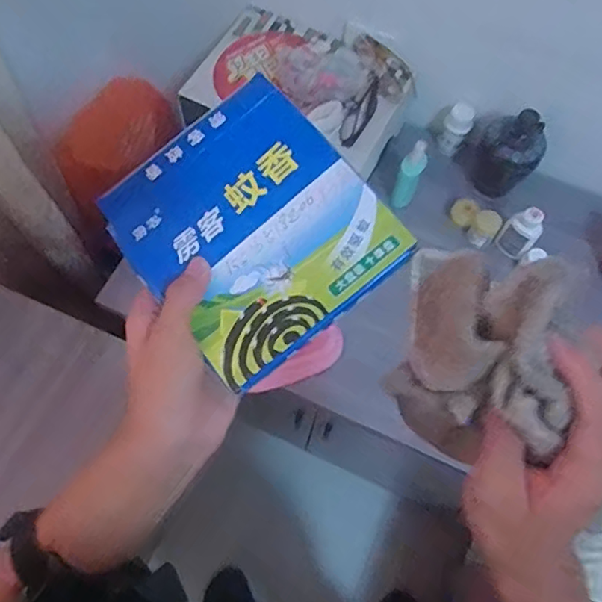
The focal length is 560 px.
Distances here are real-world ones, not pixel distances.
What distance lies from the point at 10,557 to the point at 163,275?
0.192 meters

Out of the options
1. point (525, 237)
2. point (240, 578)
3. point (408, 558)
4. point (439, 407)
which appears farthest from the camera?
point (408, 558)

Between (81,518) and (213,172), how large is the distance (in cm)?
22.4

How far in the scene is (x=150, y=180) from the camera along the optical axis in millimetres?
368

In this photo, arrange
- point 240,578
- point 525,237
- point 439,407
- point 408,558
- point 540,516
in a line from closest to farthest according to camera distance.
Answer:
point 540,516, point 439,407, point 525,237, point 240,578, point 408,558

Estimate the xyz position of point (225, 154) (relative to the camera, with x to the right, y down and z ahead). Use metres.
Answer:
(-0.049, -0.093, 0.359)

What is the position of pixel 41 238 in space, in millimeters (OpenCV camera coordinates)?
(-465, -112, 1004)

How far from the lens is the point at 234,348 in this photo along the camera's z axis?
0.333 m

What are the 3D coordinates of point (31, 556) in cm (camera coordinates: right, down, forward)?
(-15.8, 15.0, 33.0)

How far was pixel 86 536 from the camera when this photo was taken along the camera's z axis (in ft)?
1.080

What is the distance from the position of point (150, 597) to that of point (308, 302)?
0.208 meters

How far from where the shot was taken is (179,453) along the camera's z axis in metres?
0.332

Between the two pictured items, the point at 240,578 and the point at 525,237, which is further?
the point at 240,578

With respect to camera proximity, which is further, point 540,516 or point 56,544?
point 56,544

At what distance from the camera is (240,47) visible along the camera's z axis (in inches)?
38.08

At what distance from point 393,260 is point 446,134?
784 mm

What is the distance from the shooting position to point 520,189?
1.013 metres

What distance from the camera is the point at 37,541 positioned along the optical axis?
1.081 ft

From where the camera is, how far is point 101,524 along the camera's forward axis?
1.081 feet

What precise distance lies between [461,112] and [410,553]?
1.161m

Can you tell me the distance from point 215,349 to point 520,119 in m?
0.789

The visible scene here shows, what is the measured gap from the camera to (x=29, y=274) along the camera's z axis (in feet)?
3.449
